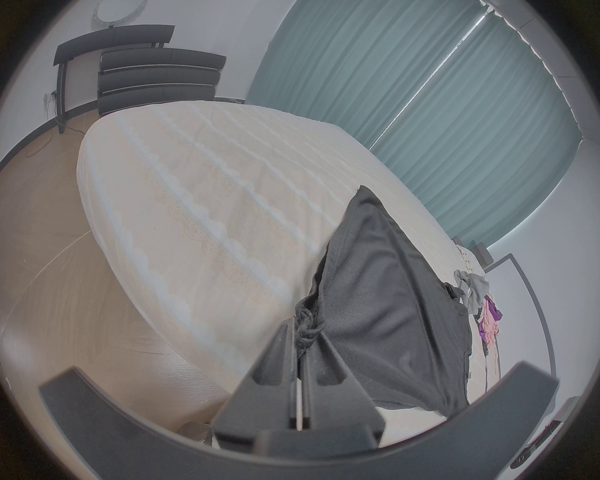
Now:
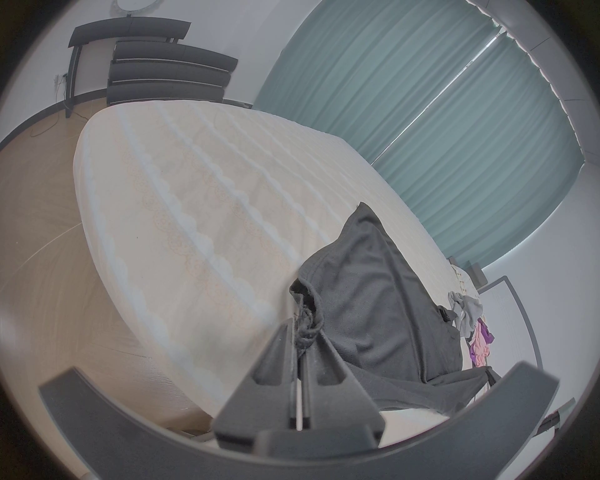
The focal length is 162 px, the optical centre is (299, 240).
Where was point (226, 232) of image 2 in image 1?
[237, 217]
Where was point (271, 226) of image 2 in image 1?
[277, 210]
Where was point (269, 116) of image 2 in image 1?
[264, 110]
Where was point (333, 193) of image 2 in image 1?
[333, 178]
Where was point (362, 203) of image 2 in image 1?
[362, 187]
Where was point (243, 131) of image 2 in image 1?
[241, 126]
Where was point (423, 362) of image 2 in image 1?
[432, 336]
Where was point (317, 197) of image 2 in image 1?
[318, 182]
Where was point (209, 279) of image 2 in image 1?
[225, 260]
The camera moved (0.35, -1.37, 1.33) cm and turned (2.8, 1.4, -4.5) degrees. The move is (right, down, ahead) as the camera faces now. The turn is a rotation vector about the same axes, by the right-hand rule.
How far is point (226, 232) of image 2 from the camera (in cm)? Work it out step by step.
Match in image 1: (237, 217)
Lens distortion: small
Without the rotation = (237, 217) rotated by (-2.8, -1.4, 4.5) degrees = (235, 220)
Parallax in y = 220 - 232 = -12 px
Pixels from centre = 220 - 240 = -20 px
Depth = (focal length * move down - pixels from centre * move ahead) / parallax = (162 * (-1.37) - (-20) * 1.33) / (-12) = (-221.94 - (-26.6)) / (-12) = -195.34 / (-12) = 16.3 cm
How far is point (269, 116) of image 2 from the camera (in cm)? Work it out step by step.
Match in image 1: (264, 110)
Lens distortion: too large to triangulate
Depth by eye ≈ 47.9 cm
